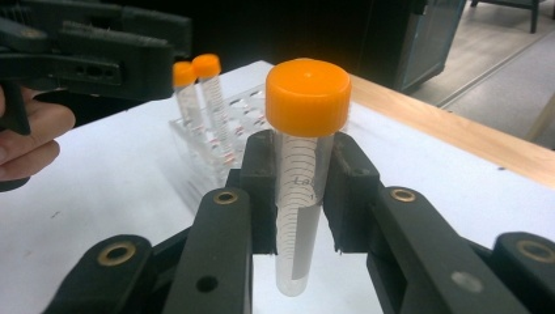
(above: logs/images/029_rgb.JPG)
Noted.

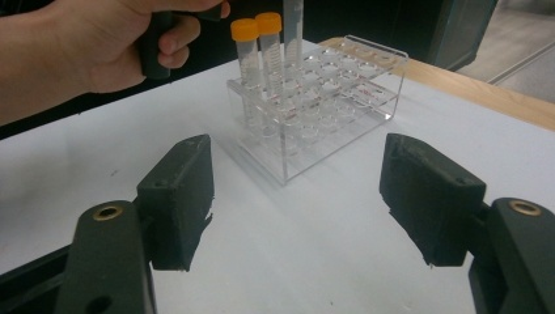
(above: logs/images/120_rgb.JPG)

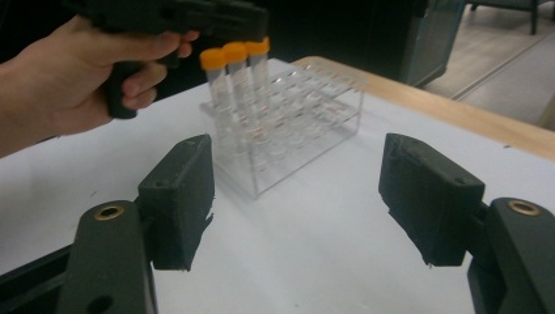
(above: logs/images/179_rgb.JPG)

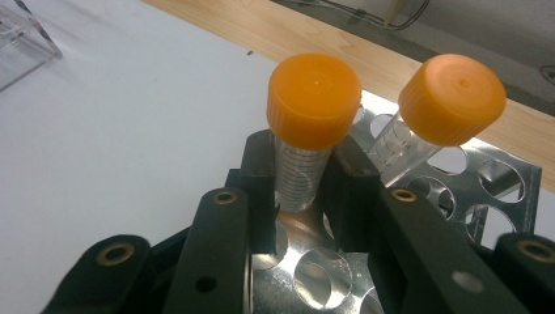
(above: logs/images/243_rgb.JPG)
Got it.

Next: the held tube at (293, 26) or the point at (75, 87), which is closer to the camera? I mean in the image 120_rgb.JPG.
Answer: The point at (75, 87)
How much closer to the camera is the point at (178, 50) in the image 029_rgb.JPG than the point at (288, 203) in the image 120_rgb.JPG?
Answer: 57 mm
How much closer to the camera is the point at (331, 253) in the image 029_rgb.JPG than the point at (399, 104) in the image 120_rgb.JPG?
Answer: 111 mm
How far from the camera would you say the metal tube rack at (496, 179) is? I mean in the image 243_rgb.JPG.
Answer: About 115 mm
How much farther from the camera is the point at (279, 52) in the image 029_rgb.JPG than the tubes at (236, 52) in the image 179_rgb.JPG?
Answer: 1176 mm
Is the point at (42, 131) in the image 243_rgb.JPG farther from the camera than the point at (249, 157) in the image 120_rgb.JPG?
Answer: No
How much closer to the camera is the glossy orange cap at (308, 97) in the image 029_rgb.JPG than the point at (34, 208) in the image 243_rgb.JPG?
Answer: 110 mm
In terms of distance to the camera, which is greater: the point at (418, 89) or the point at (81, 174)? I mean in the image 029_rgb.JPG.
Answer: The point at (418, 89)
